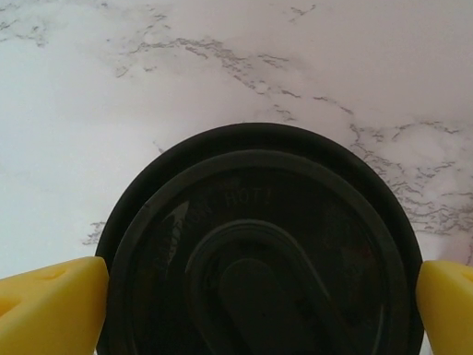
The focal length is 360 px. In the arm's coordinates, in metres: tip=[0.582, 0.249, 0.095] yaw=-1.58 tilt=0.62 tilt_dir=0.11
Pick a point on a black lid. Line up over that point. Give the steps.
Black lid: pixel (256, 242)
Going straight down, the gripper lands at: (263, 276)
Error right in the picture ≈ 0.000 m
Error up in the picture ≈ 0.009 m
Picture right, in the arm's axes = (cos(yaw), sin(yaw)) = (cos(-1.58), sin(-1.58)) = (-0.009, -1.000)
Picture up, in the arm's axes = (-sin(yaw), cos(yaw)) = (1.000, -0.009)
Move = error right × picture right + error up × picture up = 0.000 × (-0.009, -1.000) + 0.009 × (1.000, -0.009) = (0.009, 0.000) m
Target = tip + move = (0.582, 0.249) + (0.009, 0.000) = (0.591, 0.249) m
Distance to move = √(0.009² + 0.000²) = 0.009 m
Lined up before the move (within 0.02 m)? 0.009 < 0.02, so yes
